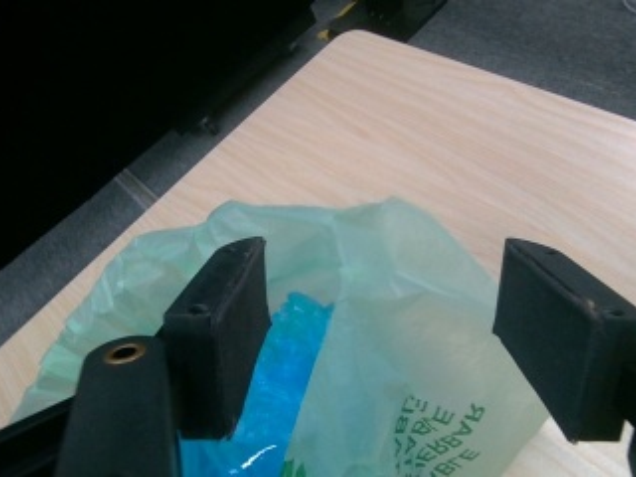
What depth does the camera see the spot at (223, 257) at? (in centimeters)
9.5 cm
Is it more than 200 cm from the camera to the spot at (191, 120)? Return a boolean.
false
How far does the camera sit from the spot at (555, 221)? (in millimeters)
286 mm
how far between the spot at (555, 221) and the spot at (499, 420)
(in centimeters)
17.3 cm
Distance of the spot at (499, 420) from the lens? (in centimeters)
16.6 cm
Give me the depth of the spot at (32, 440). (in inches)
2.6 in
